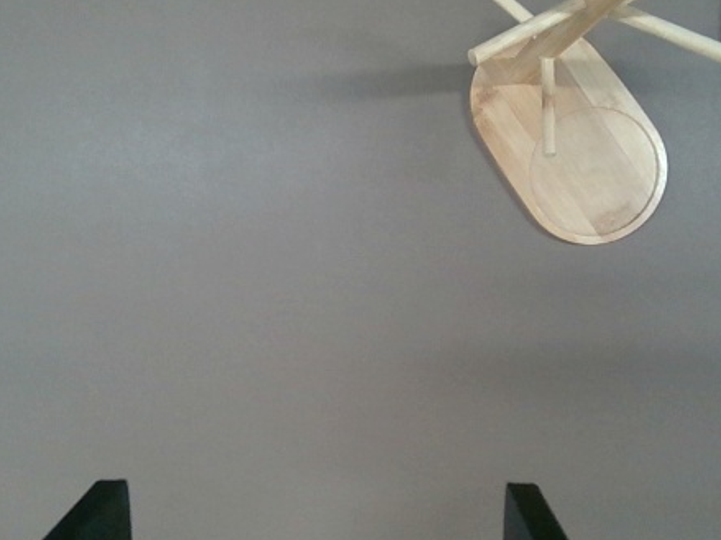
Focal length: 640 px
* **depth to the spot at pixel [575, 125]:** 599 millimeters.
* **the spot at pixel [317, 187] depth:** 624 millimeters.
* **depth to the spot at pixel [662, 33]:** 362 millimeters.
* **the spot at pixel [473, 110] camera distance:** 600 millimeters.
* **the spot at pixel [467, 260] depth from viewpoint:** 624 millimeters.
* **the spot at pixel [578, 258] distance from lens:** 619 millimeters.
* **range the spot at pixel [317, 187] to the spot at pixel [432, 114]:** 131 millimeters.
